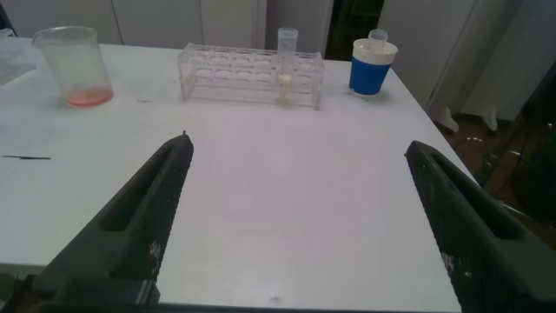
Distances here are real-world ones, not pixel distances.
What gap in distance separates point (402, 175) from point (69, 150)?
1.448 ft

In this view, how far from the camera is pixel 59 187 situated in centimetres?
32.1

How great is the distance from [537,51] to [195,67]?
194.5 centimetres

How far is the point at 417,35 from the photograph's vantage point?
4.692ft

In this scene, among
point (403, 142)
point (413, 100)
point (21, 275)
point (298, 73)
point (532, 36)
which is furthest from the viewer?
point (532, 36)

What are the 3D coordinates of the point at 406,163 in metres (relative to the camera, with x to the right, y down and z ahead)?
(0.181, 0.006, 0.390)

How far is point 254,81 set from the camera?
486mm

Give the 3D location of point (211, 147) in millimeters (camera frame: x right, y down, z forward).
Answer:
(-90, -17, 393)

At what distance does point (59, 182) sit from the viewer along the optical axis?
32.7cm

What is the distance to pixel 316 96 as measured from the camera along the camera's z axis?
48.6 centimetres

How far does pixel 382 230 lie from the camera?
30.4cm

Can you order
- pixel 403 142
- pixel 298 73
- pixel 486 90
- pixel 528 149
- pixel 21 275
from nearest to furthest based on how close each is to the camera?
pixel 21 275 < pixel 403 142 < pixel 298 73 < pixel 528 149 < pixel 486 90

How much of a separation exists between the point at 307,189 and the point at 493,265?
27.2 cm

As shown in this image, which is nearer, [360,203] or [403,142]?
[360,203]

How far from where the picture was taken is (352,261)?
0.899 feet

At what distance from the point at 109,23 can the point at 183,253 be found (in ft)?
4.75

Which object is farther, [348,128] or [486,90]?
[486,90]

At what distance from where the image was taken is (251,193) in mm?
332

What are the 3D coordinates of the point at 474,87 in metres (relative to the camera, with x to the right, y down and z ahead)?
(1.256, -0.456, 1.762)

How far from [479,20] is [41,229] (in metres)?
1.78

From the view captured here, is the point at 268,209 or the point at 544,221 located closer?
the point at 268,209

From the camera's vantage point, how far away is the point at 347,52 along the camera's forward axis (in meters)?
2.78

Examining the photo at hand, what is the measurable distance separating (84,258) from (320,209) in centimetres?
27.4
